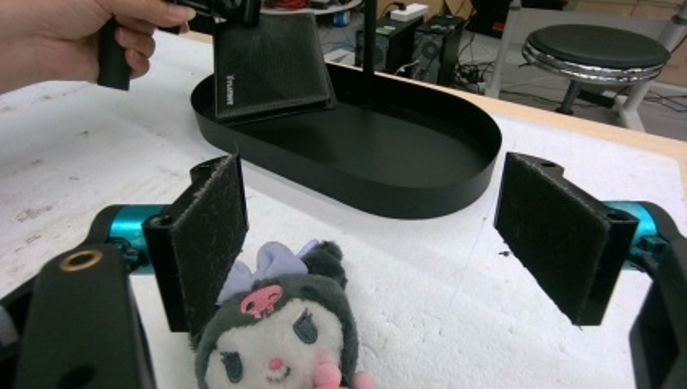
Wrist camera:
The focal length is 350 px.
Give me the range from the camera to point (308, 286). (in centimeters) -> Approx. 15.0 centimeters.
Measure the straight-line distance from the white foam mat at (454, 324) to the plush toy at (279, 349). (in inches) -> Approx. 4.1 inches.
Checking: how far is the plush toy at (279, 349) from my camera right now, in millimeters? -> Approx. 129 millimeters.
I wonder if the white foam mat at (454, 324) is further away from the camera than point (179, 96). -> No.
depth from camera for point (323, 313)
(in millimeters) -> Approx. 140 millimeters.
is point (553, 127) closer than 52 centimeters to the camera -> Yes.
